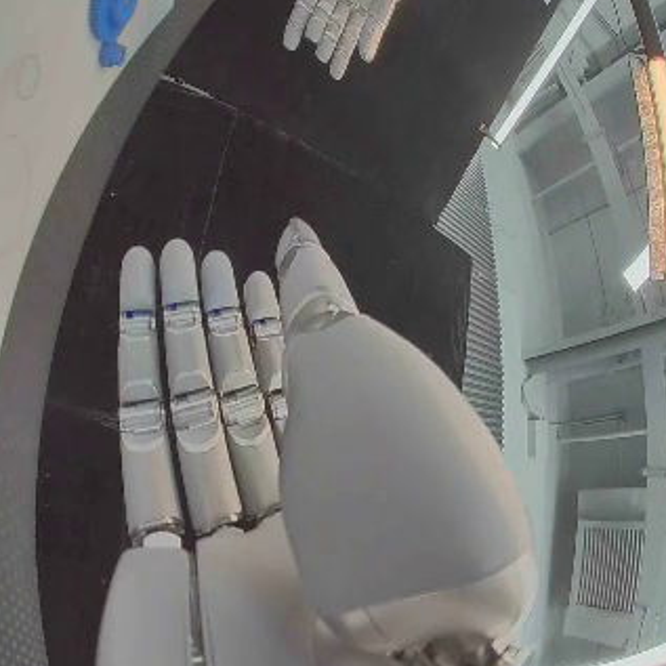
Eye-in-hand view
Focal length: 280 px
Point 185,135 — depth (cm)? 73.7 cm
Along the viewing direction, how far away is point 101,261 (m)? 0.607 m
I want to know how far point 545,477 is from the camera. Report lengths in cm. 153.7 cm
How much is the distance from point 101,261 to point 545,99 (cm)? 373.0 cm
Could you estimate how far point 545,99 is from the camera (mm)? 2130 mm
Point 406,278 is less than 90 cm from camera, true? no
